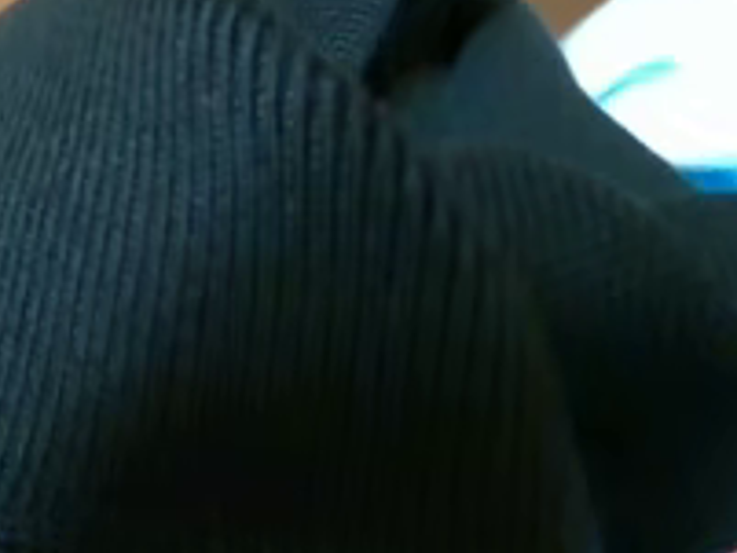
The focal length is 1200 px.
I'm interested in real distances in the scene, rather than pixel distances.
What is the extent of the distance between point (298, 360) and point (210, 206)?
0.01 meters

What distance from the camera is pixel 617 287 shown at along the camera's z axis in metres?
0.10

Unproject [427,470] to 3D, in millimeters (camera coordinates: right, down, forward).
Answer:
(3, 11, 71)

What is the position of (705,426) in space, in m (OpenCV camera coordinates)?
(0.028, 0.012, 0.105)

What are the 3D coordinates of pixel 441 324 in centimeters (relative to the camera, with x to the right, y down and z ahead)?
(0.4, 0.3, 7.3)

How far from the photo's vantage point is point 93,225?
2.75 inches

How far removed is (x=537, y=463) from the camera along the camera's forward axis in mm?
74

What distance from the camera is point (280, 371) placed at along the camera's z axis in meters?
0.07

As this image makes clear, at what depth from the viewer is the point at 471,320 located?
74 mm

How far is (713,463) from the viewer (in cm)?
10.7

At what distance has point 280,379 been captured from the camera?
0.07 meters

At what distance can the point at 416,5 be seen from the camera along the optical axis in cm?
10.5

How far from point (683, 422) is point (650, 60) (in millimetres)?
156

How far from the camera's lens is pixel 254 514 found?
6.7 cm

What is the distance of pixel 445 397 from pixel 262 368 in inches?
0.44
